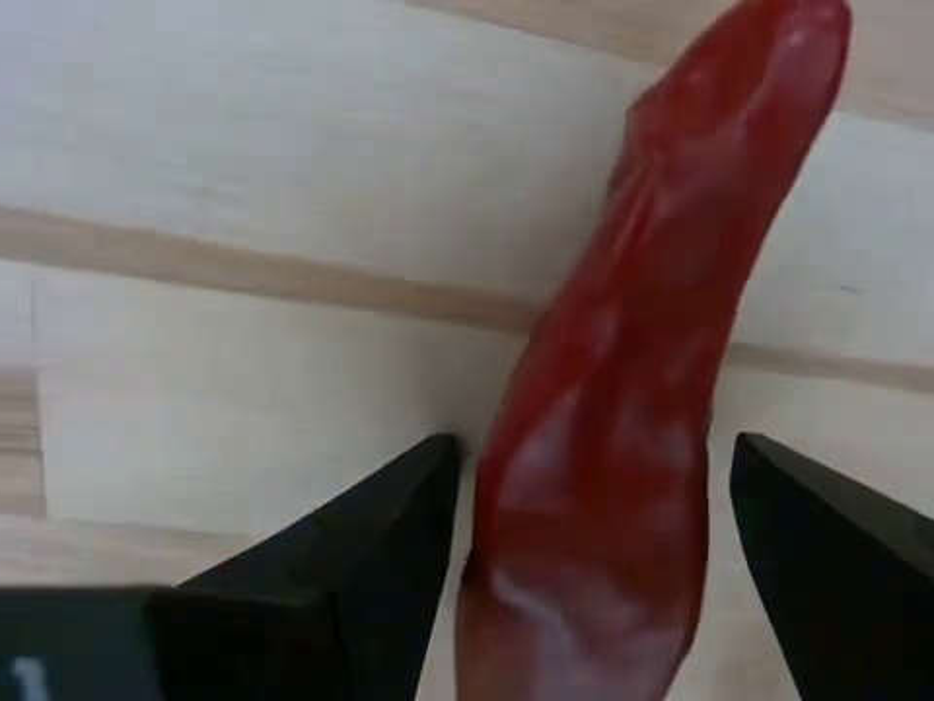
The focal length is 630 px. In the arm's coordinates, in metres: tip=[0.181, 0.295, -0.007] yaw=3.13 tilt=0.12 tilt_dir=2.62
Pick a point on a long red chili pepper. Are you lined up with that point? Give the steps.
Long red chili pepper: pixel (656, 390)
Where the gripper would land: (590, 459)
Error right in the image ≈ 0.005 m
Error up in the image ≈ 0.022 m
Image right, in the arm's axes = (cos(yaw), sin(yaw)) = (cos(3.13), sin(3.13)) = (-1.000, 0.012)
Image up, in the arm's axes = (-sin(yaw), cos(yaw)) = (-0.012, -1.000)
Move = error right * image right + error up * image up = 0.005 * (-1.000, 0.012) + 0.022 * (-0.012, -1.000) = (-0.005, -0.022) m
Target = tip + move = (0.181, 0.295) + (-0.005, -0.022) = (0.176, 0.273) m
Distance to move = sqrt((-0.005)^2 + (-0.022)^2) = 0.023 m
Lined up (within 0.02 m)? 0.023 >= 0.02, so no
